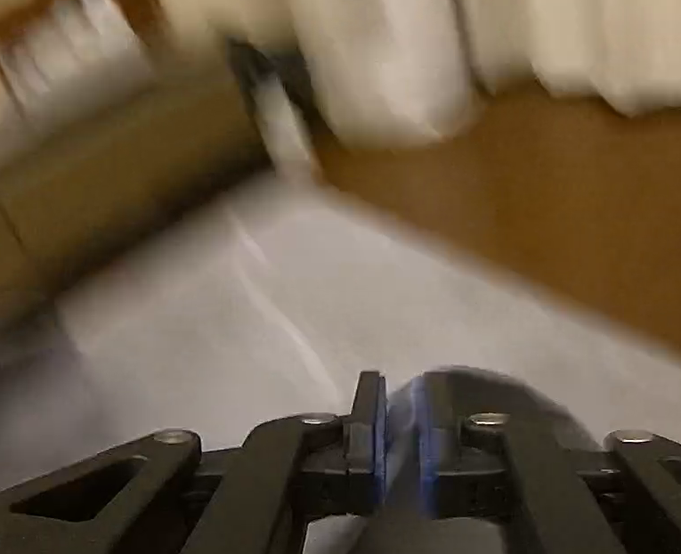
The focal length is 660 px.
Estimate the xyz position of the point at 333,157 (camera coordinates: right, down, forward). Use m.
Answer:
(-0.020, -0.295, 1.623)

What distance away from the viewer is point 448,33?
59.77 inches

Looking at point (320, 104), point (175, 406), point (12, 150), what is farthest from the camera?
point (320, 104)

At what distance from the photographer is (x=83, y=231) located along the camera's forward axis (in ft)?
4.231

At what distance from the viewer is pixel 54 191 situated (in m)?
1.230

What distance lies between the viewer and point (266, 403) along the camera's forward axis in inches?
12.52

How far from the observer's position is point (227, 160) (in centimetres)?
140.8

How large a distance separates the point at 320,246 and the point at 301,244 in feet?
0.051

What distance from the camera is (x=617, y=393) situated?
0.255 metres

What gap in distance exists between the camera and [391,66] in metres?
1.549

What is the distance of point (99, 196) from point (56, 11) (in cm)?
50.7

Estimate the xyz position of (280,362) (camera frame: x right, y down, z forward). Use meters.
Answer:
(-0.031, 0.044, 0.339)

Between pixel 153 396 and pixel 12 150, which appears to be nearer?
pixel 153 396

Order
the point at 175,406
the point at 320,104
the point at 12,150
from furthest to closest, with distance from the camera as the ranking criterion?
the point at 320,104, the point at 12,150, the point at 175,406

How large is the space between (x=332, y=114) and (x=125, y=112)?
23.97 inches

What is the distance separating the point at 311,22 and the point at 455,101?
0.414 metres

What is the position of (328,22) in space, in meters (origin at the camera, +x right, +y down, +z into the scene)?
(-0.039, -0.625, 1.557)

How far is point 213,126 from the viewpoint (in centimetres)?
136.5

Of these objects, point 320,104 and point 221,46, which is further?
point 320,104

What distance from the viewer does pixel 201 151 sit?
1372mm

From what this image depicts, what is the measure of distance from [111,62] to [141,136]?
16.4cm

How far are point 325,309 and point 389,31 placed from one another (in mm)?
1289

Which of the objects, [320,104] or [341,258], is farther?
[320,104]
